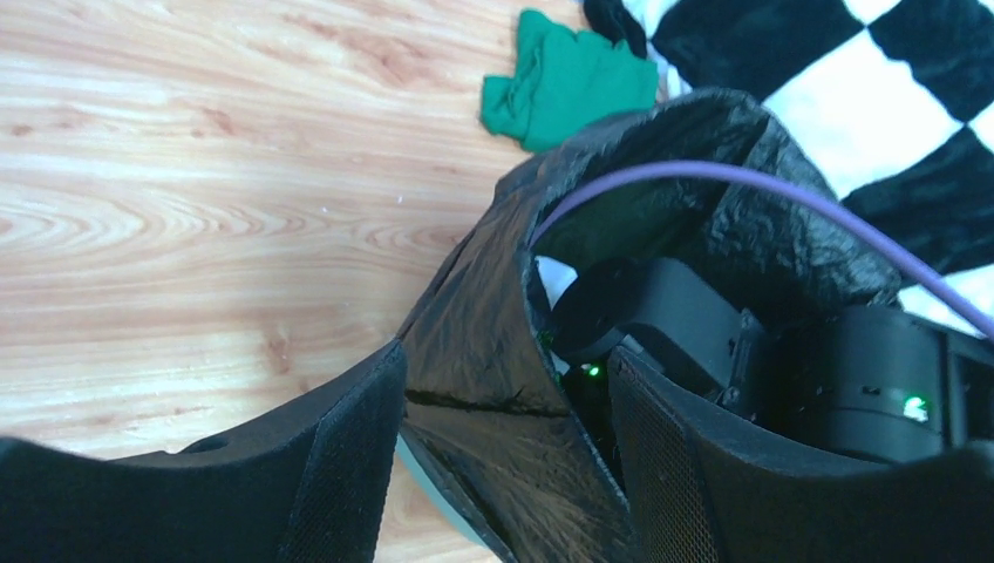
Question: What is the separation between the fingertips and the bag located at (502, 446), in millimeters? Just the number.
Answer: 50

